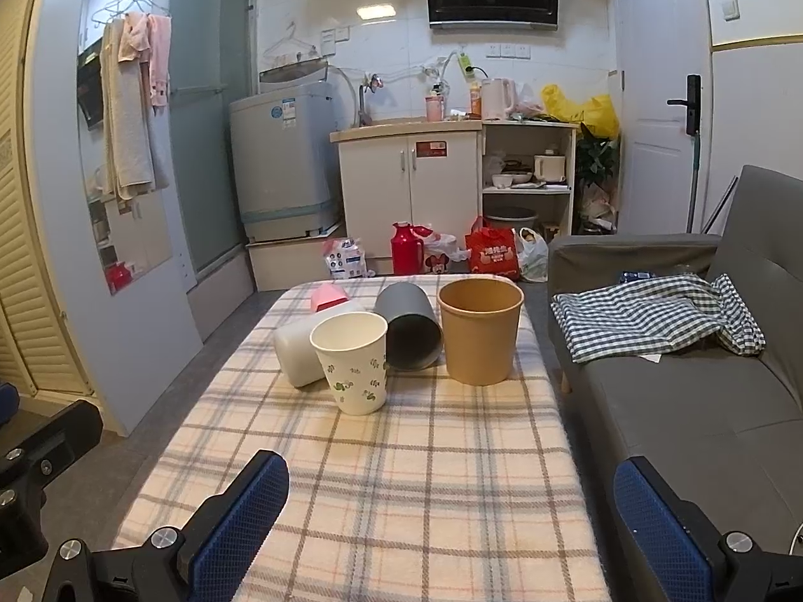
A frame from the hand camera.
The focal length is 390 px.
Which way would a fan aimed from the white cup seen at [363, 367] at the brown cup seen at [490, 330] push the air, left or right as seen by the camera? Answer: right
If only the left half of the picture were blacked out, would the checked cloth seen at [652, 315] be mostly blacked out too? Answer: no
